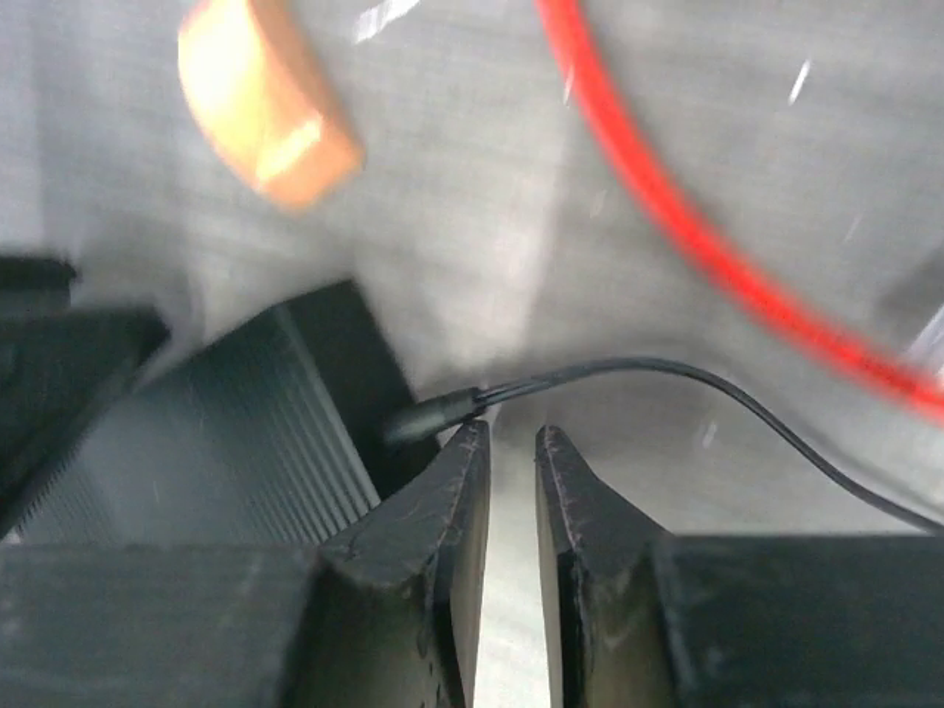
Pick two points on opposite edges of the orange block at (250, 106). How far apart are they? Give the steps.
Physical size ~ 3.0 cm
Endpoints: (203, 131), (321, 69)
Apparent size = sqrt((321 - 203)**2 + (131 - 69)**2) = 133 px
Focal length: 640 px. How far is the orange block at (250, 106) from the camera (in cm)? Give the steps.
Distance = focal length * physical size / apparent size = 640 * 3.0 / 133 = 14.4 cm
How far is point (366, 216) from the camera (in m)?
0.15
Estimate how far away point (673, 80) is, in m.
0.12
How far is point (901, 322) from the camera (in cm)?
11.7
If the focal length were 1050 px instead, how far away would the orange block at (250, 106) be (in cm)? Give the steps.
Distance = focal length * physical size / apparent size = 1050 * 3.0 / 133 = 23.7 cm
